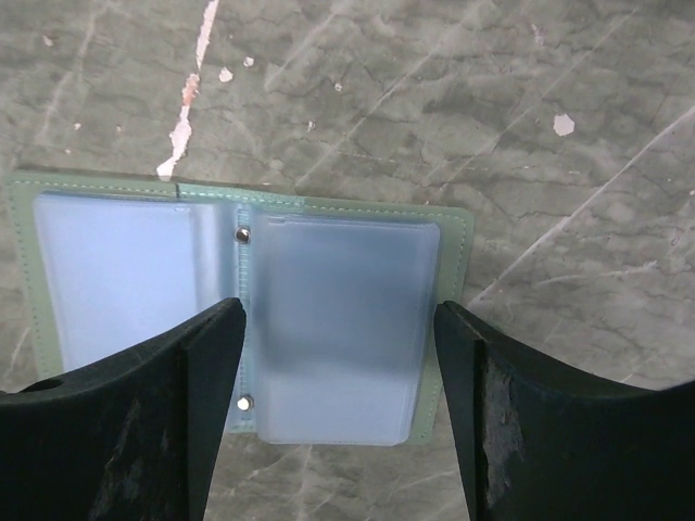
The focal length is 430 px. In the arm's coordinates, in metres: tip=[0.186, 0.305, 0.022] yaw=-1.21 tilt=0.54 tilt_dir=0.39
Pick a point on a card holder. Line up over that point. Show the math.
Card holder: at (339, 281)
Where the gripper would land: (347, 297)
Offset right in the picture ~ -0.003 m
Offset up in the picture ~ 0.006 m
Picture right, in the arm's axes = (cos(yaw), sin(yaw)) = (cos(-1.21), sin(-1.21)) = (0.353, -0.936)
Picture up, in the arm's axes = (-sin(yaw), cos(yaw)) = (0.936, 0.353)
Move = offset right * picture right + offset up * picture up = -0.003 * (0.353, -0.936) + 0.006 * (0.936, 0.353) = (0.005, 0.005) m
Goal = tip + move = (0.186, 0.305) + (0.005, 0.005) = (0.191, 0.310) m
Distance to move = sqrt(0.005**2 + 0.005**2) = 0.007 m
Lined up before the move (within 0.02 m)? 0.007 < 0.02, so yes
